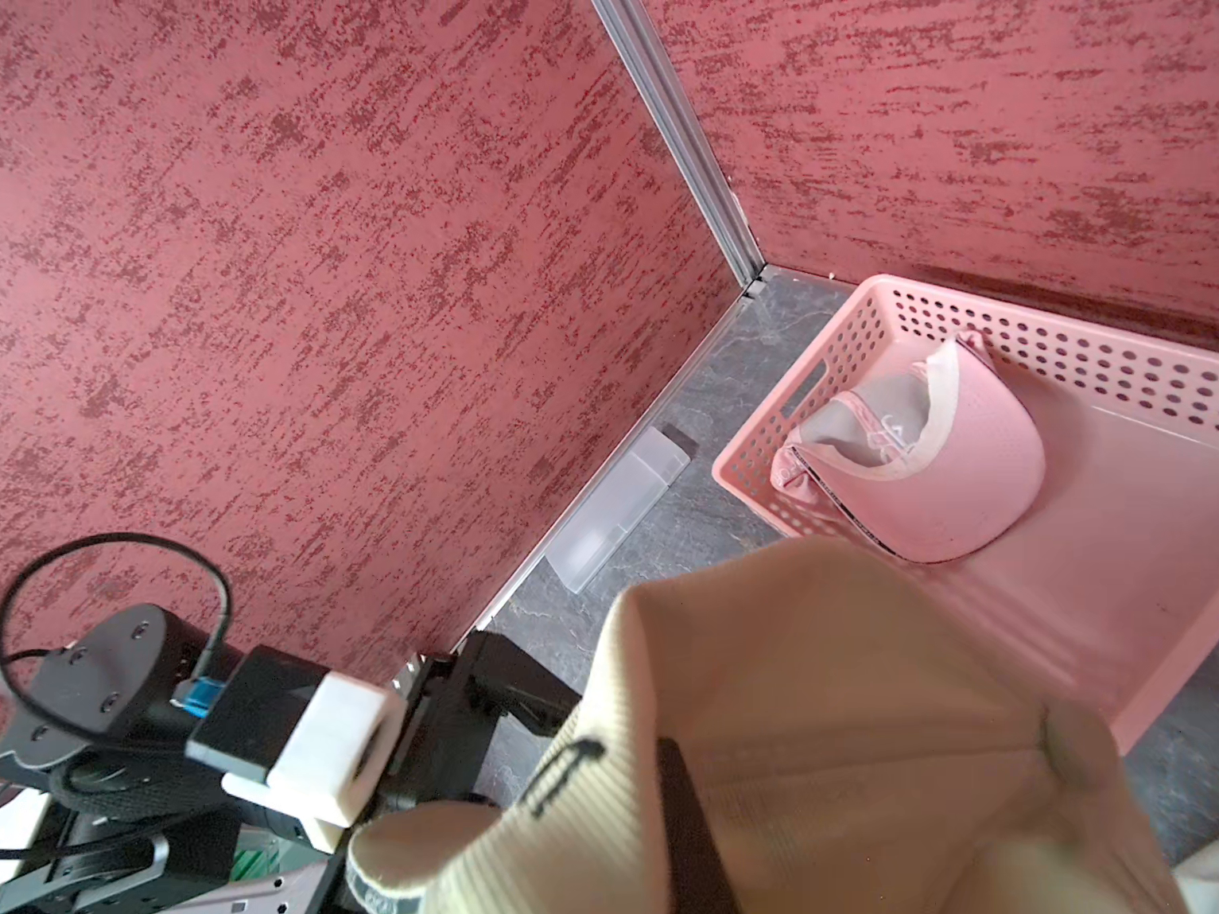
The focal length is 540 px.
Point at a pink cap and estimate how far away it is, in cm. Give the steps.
Location: (944, 462)
Opposite edges: (859, 383), (966, 554)
Apparent size = √((966 − 859)² + (554 − 383)²) = 202 px
Real size ≈ 17.6 cm
Distance = focal length × real size ÷ apparent size = 540 × 17.6 ÷ 202 = 47.0 cm
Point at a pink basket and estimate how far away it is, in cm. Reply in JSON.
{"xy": [1200, 396], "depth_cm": 36.7}
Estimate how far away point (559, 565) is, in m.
0.66
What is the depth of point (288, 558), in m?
0.62
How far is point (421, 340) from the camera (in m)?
0.61
